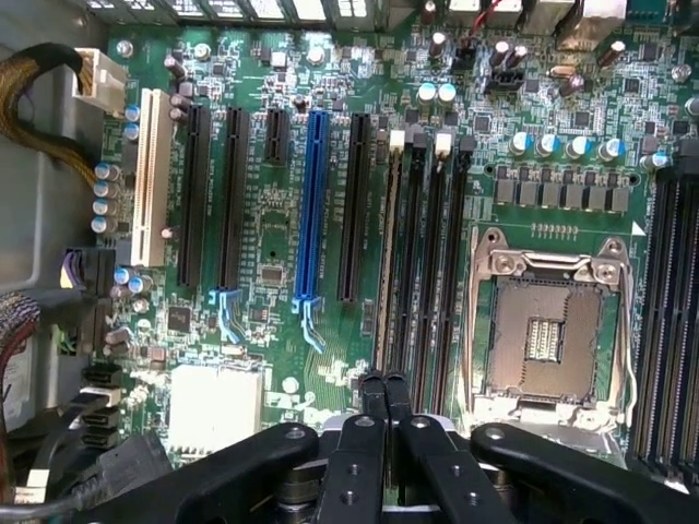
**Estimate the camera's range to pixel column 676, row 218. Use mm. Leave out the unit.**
195

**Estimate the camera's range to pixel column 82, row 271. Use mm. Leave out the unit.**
199

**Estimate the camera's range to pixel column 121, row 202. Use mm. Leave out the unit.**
222

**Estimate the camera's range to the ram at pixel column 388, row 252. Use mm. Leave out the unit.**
208

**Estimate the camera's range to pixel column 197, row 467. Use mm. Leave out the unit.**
86

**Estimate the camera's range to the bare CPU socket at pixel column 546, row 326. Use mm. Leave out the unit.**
204

